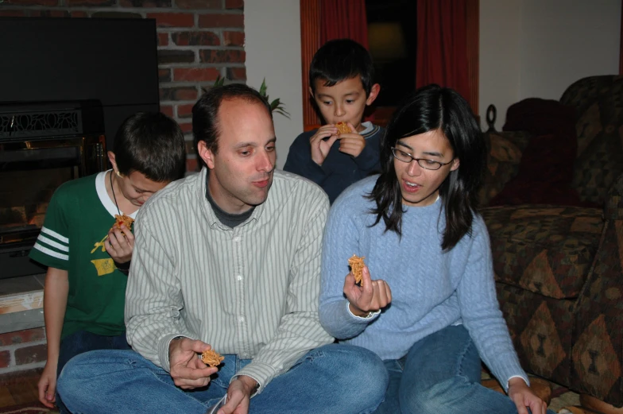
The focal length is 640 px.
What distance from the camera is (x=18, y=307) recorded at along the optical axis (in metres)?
2.51

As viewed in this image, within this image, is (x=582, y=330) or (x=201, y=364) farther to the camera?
(x=582, y=330)

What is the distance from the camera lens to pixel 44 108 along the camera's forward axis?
8.97 feet

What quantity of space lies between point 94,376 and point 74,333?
46 centimetres

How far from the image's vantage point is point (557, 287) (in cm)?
220

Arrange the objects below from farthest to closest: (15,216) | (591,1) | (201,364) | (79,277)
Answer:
(591,1), (15,216), (79,277), (201,364)

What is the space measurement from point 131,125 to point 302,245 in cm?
70

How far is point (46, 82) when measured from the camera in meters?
2.76

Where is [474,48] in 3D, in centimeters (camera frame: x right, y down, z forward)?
(116, -112, 455)

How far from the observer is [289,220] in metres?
1.79

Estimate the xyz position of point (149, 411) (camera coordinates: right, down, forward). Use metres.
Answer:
(-0.40, 0.50, 1.57)

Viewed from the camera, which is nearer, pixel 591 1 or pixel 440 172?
pixel 440 172

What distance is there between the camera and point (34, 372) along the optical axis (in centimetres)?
267

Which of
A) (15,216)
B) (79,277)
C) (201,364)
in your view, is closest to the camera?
(201,364)

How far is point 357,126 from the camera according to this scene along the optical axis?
2402 millimetres

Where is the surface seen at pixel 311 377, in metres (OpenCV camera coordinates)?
(0.00, 0.43, 1.63)

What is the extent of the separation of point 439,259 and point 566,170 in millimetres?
1504

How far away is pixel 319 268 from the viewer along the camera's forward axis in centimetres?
178

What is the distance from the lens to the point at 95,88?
286 cm

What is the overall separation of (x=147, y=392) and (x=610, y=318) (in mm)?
1406

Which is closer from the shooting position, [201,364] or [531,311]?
[201,364]

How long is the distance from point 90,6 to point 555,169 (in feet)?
7.47

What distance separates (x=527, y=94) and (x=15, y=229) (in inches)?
139
